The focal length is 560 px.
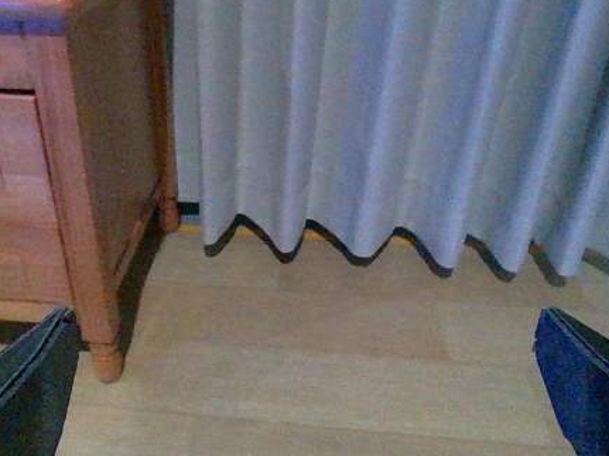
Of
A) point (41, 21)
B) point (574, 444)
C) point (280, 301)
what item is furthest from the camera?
point (280, 301)

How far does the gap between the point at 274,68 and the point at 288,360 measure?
426 mm

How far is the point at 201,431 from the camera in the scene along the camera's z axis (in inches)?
27.61

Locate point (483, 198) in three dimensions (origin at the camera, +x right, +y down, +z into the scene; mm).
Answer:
(289, -49, 938)

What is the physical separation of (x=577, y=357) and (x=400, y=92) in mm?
744

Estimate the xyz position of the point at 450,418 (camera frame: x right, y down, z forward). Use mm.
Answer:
(184, 243, 744)

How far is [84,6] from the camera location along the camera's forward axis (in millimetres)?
456

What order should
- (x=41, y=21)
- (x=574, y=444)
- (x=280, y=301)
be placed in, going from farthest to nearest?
(x=280, y=301) > (x=41, y=21) > (x=574, y=444)

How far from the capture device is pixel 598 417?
9.0 centimetres

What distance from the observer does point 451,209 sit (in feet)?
2.908

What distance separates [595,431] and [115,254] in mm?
633

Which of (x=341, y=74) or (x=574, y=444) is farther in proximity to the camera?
(x=341, y=74)

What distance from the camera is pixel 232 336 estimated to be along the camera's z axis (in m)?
0.840

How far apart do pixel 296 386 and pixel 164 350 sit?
0.197 metres

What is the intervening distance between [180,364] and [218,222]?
26.7 centimetres

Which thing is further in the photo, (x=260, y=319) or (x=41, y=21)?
(x=260, y=319)

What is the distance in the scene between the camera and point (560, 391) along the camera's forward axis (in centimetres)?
9.9

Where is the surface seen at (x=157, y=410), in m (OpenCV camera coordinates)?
(-0.190, 0.235, 0.722)

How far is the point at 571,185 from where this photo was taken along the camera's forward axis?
2.942 feet

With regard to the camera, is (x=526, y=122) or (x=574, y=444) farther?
(x=526, y=122)

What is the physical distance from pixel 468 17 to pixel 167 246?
0.624 metres

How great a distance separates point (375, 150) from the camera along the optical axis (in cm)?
84.8

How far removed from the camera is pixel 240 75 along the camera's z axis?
838 millimetres
